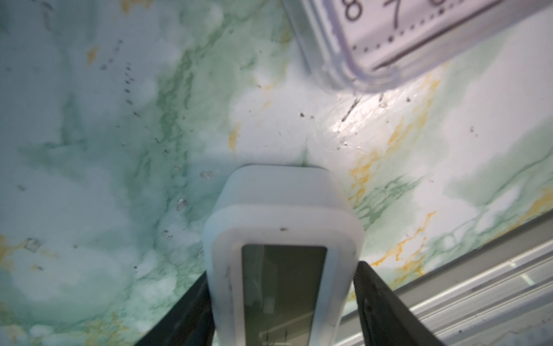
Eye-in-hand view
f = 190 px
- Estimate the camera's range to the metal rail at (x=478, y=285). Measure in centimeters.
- About 13.3 centimeters.
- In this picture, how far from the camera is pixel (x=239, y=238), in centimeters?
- About 6.3 centimeters.
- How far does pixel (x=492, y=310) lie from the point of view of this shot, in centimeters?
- About 14.7 centimeters.
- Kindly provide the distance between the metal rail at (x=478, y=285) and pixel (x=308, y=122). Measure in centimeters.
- About 16.4 centimeters.
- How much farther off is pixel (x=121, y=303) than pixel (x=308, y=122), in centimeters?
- About 3.4 centimeters.
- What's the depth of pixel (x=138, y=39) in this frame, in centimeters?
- About 6.2 centimeters.
